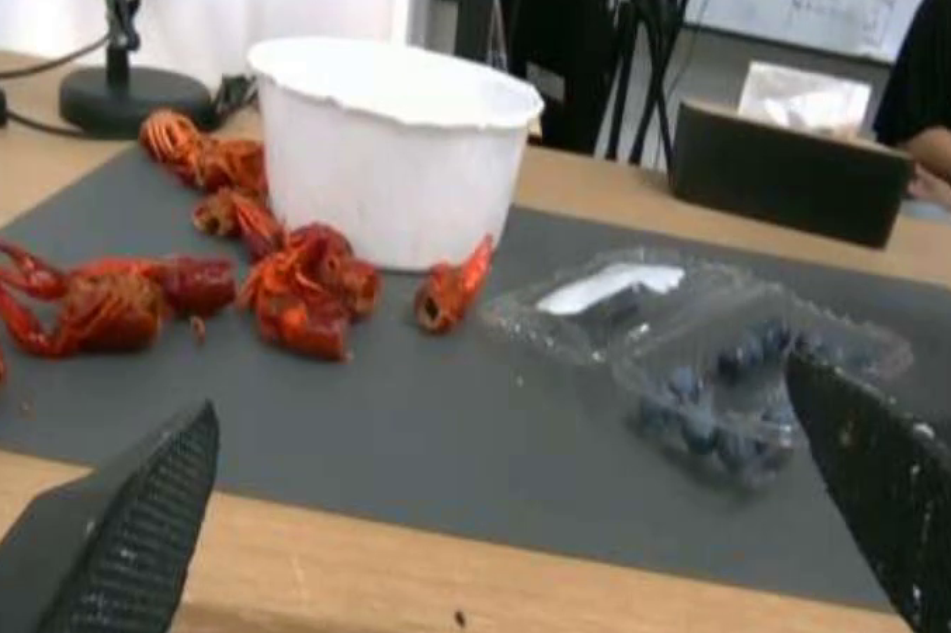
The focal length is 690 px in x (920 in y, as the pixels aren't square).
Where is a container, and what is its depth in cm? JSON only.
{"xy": [396, 143], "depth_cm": 43.8}
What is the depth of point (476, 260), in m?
0.47
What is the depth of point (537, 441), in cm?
34.7
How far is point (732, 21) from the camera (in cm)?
260.3
